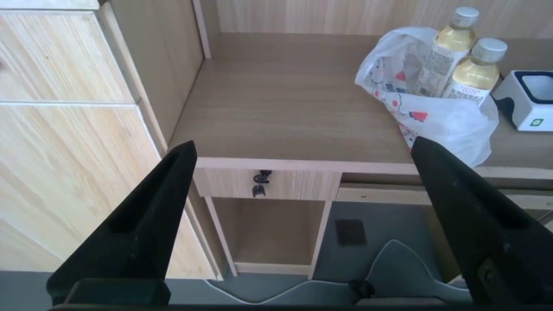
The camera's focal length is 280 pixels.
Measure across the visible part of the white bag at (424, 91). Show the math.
Actual size ~ 30.0 cm
Edge pixels: (381, 39), (482, 161)
Size in the image = sqrt((482 - 381)**2 + (161 - 39)**2) = 158 px
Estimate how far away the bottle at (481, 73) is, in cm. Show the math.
Actual size ~ 6.0 cm
Edge pixels: (459, 63), (497, 81)
Size in the image = sqrt((497 - 459)**2 + (81 - 63)**2) = 42 px
Distance from the camera = focal length * actual size / size in the image = 280 * 6.0 / 42 = 40.0 cm
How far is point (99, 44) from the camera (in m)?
0.324
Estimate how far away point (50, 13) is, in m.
0.300
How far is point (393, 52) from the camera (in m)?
0.578
